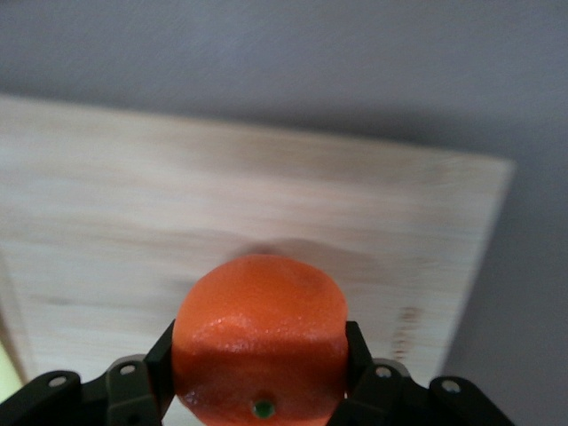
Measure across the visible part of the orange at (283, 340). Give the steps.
Real size ≈ 6.6 cm
Edge pixels: (172, 340), (346, 340)
Size in pixels = 346 - 172 = 174 px
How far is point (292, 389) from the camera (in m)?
0.123
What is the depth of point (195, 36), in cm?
15.2
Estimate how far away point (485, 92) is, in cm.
15.9
